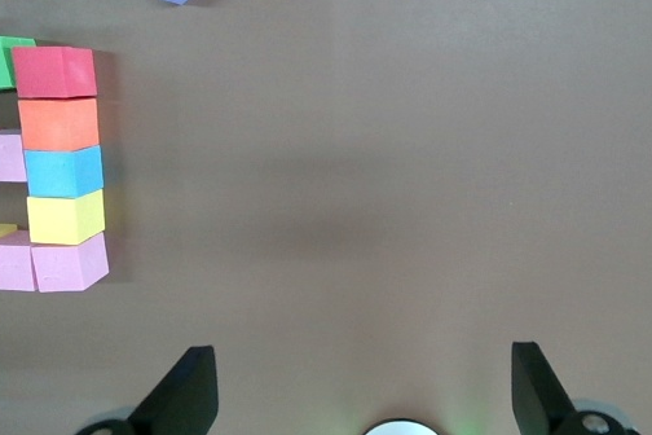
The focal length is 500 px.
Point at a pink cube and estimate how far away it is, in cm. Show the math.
Pixel: (65, 268)
Opposite edges: (68, 246), (75, 290)
Size in pixels = √((75 − 68)² + (290 − 246)²) = 45 px
Actual size ≈ 5.9 cm
Depth = focal length × actual size / size in pixels = 500 × 5.9 / 45 = 65.6 cm
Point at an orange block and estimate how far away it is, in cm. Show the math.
Pixel: (53, 123)
Opposite edges: (58, 100), (59, 151)
Size in pixels = √((59 − 58)² + (151 − 100)²) = 51 px
Actual size ≈ 6.2 cm
Depth = focal length × actual size / size in pixels = 500 × 6.2 / 51 = 60.8 cm
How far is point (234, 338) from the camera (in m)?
0.726
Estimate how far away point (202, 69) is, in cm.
65.0
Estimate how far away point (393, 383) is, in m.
0.737
